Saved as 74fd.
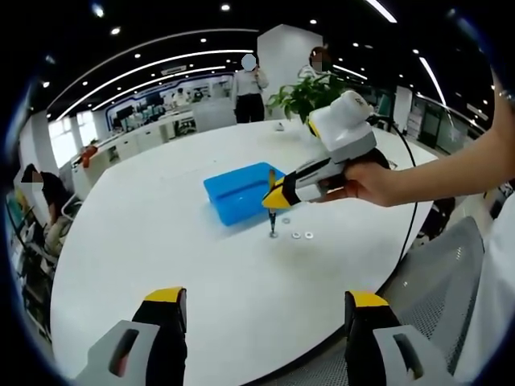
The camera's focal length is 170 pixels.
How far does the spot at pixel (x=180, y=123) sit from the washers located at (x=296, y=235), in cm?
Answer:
Around 493.7 cm.
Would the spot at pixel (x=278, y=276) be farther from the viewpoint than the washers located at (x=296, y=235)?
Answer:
No.
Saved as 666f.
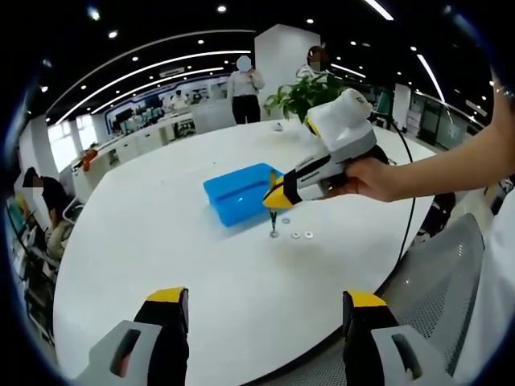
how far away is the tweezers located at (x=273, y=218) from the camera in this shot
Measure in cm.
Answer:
Around 28.8 cm.
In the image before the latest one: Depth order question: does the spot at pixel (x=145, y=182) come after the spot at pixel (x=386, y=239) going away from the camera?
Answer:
Yes.
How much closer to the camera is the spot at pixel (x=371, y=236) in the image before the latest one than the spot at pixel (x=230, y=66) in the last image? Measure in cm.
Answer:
355.0 cm.
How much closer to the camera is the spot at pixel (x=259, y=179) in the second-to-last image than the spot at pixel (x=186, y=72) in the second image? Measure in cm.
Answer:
299.7 cm.
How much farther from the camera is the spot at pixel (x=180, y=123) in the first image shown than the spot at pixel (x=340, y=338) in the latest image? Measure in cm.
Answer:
370.2 cm.
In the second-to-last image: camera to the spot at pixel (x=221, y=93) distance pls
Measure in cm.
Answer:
Around 422.1 cm.
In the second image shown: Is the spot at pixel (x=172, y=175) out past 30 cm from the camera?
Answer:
Yes.
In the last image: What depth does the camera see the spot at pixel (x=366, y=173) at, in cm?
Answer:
Around 18.2 cm.
